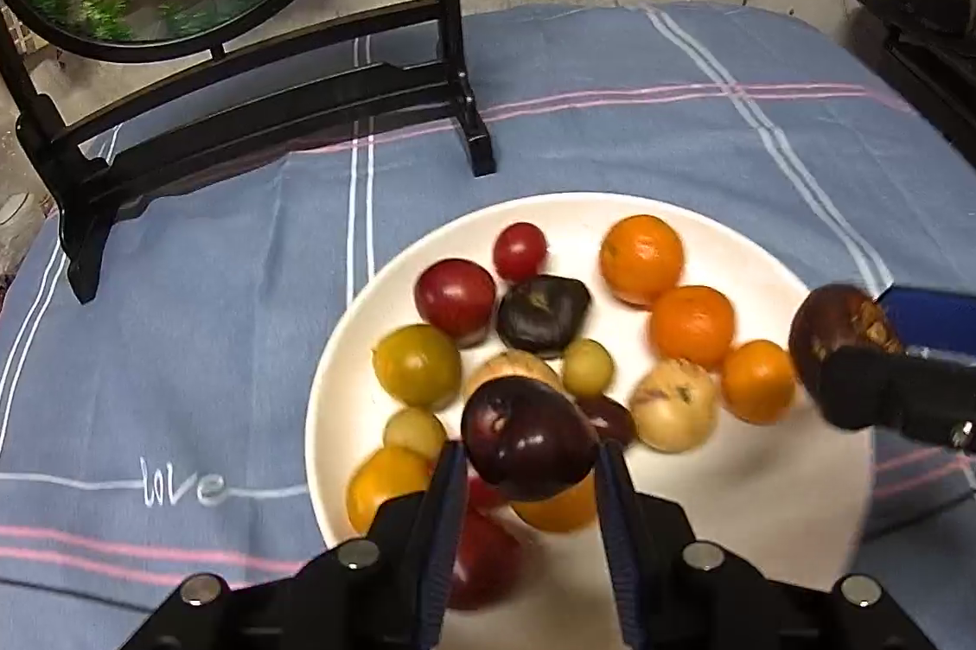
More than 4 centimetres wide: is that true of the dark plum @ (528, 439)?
no

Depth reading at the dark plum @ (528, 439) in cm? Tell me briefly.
The dark plum @ (528, 439) sits 11.1 centimetres from the camera.

